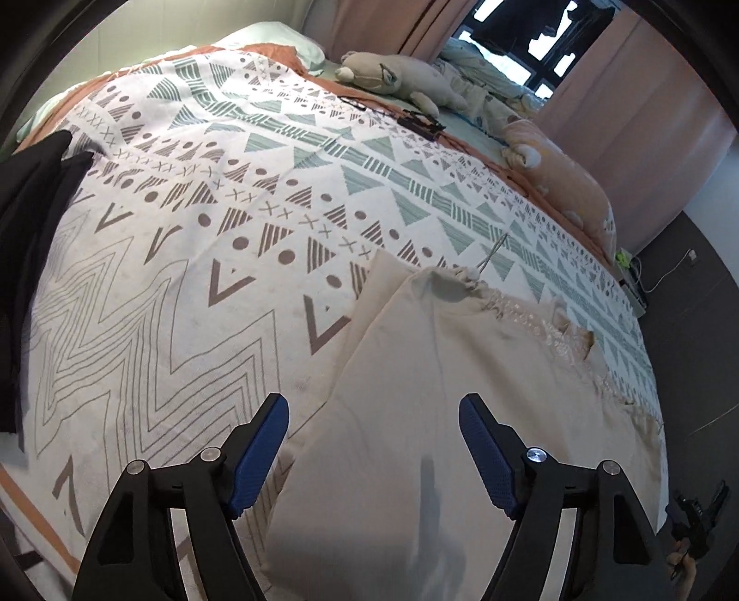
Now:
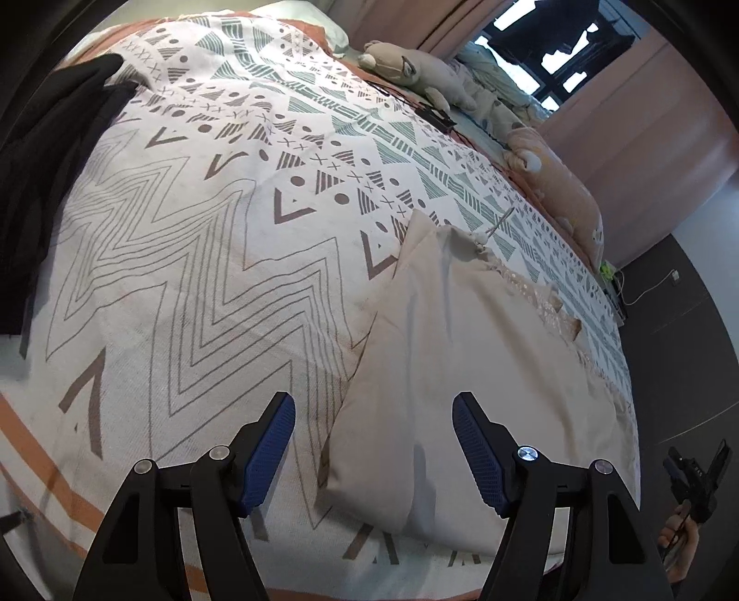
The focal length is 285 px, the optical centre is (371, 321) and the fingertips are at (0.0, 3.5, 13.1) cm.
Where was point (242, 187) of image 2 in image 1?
[171, 274]
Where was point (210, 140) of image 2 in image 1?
[155, 210]
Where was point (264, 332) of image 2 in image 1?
[193, 436]
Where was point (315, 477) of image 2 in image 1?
[256, 558]
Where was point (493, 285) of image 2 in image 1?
[484, 330]
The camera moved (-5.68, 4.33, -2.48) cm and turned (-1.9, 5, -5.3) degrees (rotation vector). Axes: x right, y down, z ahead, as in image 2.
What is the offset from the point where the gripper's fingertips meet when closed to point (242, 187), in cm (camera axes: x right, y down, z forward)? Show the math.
Match in image 1: (171, 274)
Lens distortion: too large to triangulate
Depth: about 17.7 cm
Right of the camera: about -9.5 cm
Down from the camera: about -9.9 cm
Offset = (right, down, depth) - fingertips = (-9.5, -9.9, 17.7) - (0.0, 3.5, 13.1) = (-9.5, -13.4, 4.6) cm
Between the fingers? no
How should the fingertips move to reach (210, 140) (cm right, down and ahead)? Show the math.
Match in image 1: (155, 210)
Lens distortion: too large to triangulate
Depth: about 19.7 cm
Right of the camera: about -15.2 cm
Down from the camera: about -17.2 cm
Offset = (right, down, depth) - fingertips = (-15.2, -17.2, 19.7) - (0.0, 3.5, 13.1) = (-15.2, -20.7, 6.6) cm
Between the fingers? no
